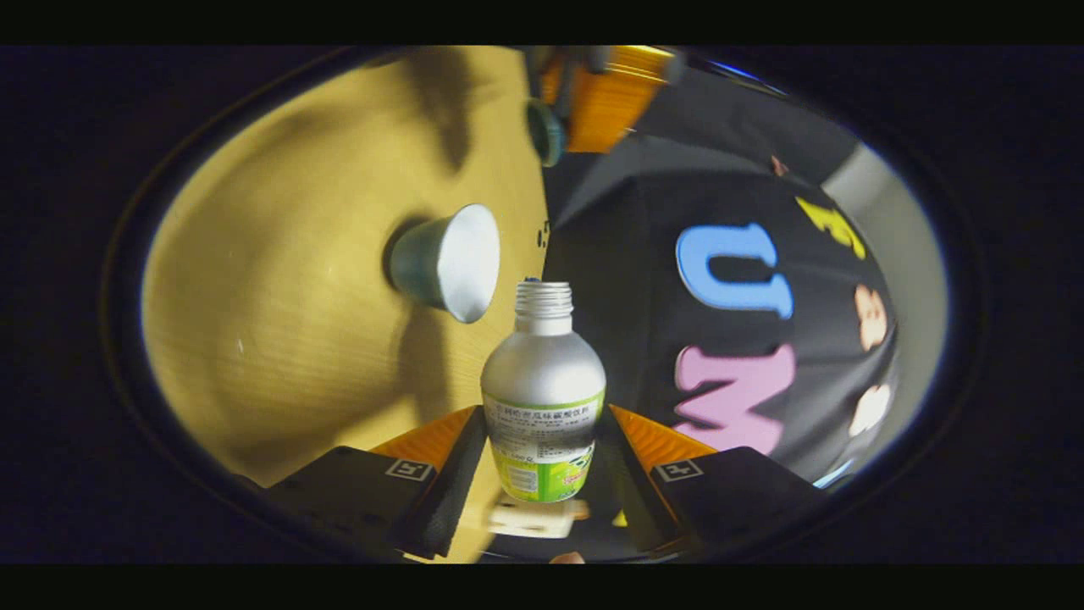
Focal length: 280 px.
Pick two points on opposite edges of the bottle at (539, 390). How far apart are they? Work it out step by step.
Physical size: about 5.6 cm
Endpoints: (482, 390), (604, 390)
Size in pixels = 604 - 482 = 122 px
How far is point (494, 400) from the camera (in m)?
0.122
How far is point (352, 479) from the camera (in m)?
0.063
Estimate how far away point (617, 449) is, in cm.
10.6
